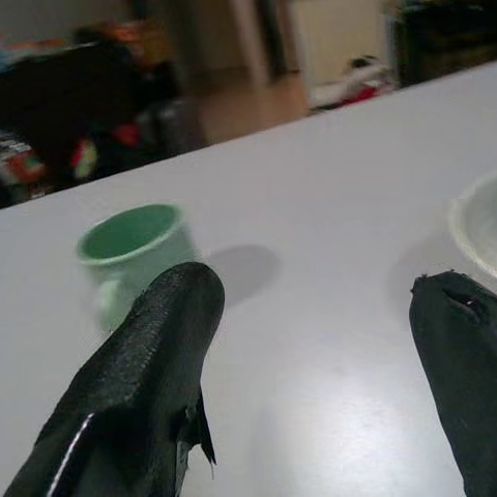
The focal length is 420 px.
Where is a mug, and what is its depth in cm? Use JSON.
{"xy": [125, 266], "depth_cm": 29.6}
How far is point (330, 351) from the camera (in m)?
0.288
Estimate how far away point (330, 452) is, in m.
0.231
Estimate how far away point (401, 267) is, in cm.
33.9
